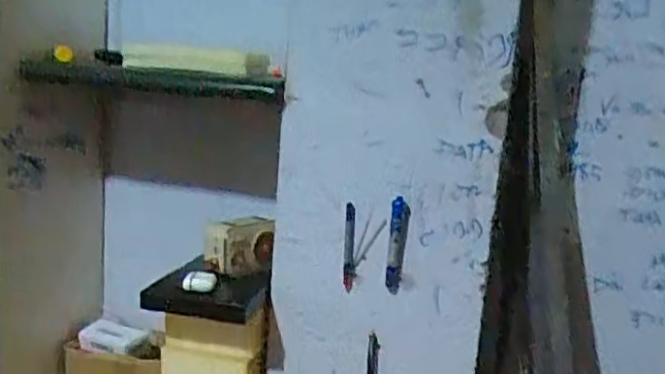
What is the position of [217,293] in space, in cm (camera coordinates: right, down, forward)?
(-17.1, 15.8, 97.6)

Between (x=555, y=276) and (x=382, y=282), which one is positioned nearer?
(x=382, y=282)

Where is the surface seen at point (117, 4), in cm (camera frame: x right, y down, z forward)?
(-33.2, -28.3, 101.7)

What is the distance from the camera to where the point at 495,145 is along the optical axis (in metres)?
1.019

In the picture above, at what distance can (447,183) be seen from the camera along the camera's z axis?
1.016 m

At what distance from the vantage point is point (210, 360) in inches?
39.88

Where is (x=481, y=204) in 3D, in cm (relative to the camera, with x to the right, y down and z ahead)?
(23.0, 2.8, 101.5)

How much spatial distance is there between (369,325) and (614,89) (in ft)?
2.069

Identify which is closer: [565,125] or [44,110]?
[44,110]

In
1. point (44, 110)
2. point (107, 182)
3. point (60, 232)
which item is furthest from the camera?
point (60, 232)

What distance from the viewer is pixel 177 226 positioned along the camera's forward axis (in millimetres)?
1302

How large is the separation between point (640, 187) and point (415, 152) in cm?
47.8

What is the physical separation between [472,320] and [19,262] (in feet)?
3.203

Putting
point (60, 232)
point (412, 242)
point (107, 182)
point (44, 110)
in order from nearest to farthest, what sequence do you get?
point (412, 242), point (44, 110), point (107, 182), point (60, 232)

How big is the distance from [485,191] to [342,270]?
0.252m

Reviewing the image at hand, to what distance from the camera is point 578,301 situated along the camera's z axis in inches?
48.08

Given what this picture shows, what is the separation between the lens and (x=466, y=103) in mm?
1038

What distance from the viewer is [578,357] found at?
3.870 ft

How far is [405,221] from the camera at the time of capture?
3.295 ft

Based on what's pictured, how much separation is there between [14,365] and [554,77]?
1130 mm

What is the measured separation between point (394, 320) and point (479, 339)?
13.7 centimetres

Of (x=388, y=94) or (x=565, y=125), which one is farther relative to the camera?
(x=565, y=125)

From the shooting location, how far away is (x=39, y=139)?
1208 millimetres
